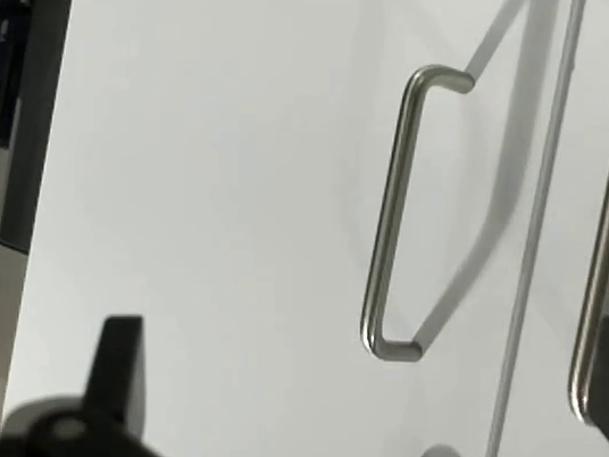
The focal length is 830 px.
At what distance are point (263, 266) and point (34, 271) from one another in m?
0.236

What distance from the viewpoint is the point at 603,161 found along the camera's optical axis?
289 millimetres

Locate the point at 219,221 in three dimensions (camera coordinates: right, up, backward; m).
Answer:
(-0.044, 0.004, -0.429)

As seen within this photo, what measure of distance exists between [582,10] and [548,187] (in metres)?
0.062

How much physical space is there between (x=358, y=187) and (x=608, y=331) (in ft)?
0.690

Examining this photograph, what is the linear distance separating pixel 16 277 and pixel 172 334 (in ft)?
3.172

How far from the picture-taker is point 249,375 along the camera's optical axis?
1.308 feet

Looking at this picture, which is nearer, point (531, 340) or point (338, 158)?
point (531, 340)

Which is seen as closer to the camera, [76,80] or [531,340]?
[531,340]

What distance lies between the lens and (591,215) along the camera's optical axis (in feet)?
0.947

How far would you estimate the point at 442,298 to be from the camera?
1.070ft

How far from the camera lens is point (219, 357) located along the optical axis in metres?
0.415

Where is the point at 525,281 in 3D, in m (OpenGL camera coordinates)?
(0.076, -0.019, -0.302)

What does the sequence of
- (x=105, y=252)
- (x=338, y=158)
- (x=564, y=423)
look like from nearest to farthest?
1. (x=564, y=423)
2. (x=338, y=158)
3. (x=105, y=252)

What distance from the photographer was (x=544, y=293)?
0.296m

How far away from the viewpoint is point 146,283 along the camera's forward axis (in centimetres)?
46.9

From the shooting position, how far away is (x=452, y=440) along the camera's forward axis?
0.314 m

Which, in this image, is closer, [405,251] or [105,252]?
[405,251]

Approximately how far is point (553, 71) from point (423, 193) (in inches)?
2.61

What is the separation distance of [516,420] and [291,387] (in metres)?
0.113

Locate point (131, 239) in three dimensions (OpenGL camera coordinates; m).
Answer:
(-0.103, -0.006, -0.484)

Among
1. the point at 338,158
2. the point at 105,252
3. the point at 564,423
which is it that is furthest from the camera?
the point at 105,252

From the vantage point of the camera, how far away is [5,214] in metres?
0.972
